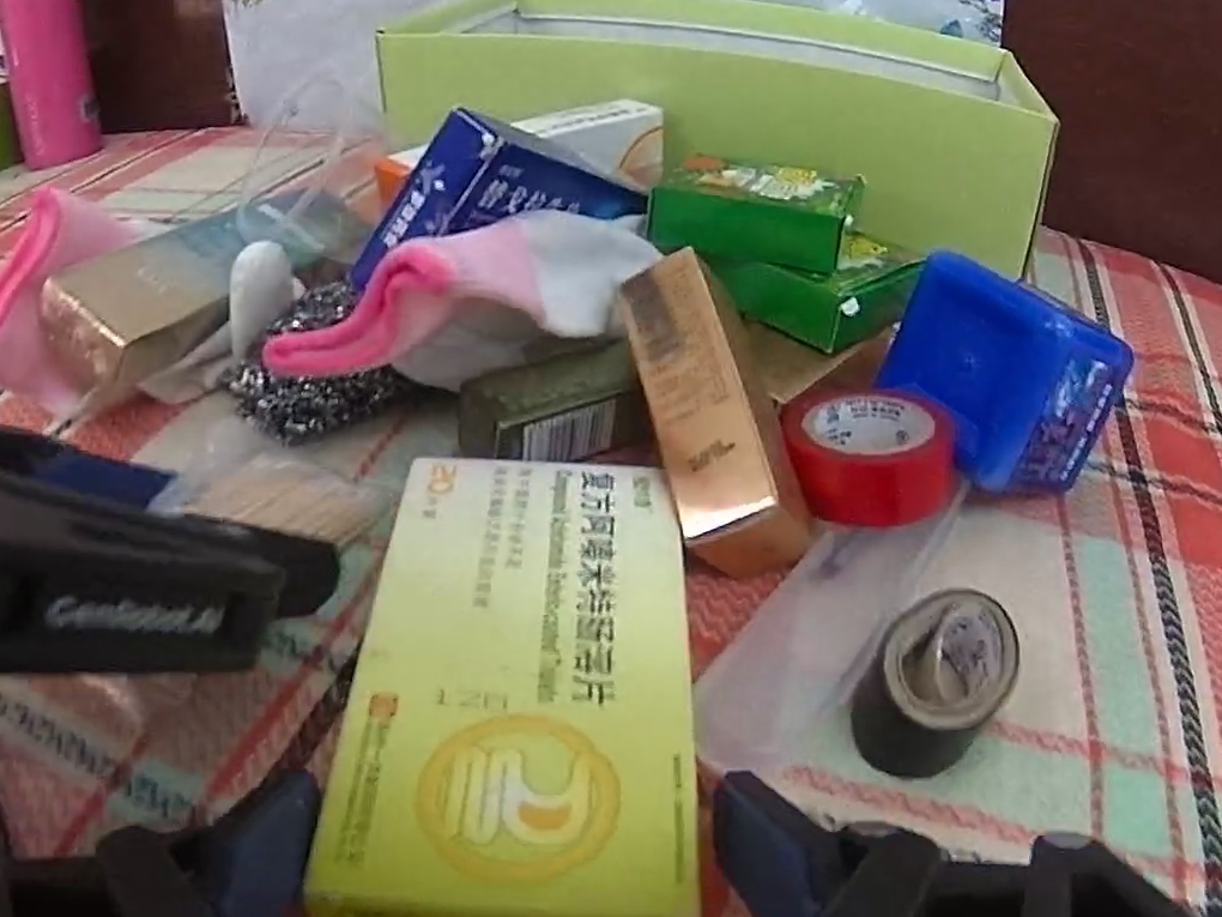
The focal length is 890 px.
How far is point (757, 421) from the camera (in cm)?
20.2
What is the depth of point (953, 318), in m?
0.23
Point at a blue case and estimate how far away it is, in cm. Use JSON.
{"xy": [1010, 384], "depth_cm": 21.2}
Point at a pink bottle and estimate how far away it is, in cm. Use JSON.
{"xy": [40, 42], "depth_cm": 49.0}
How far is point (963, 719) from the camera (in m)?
0.17
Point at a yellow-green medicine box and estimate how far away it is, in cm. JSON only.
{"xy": [525, 677], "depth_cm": 15.6}
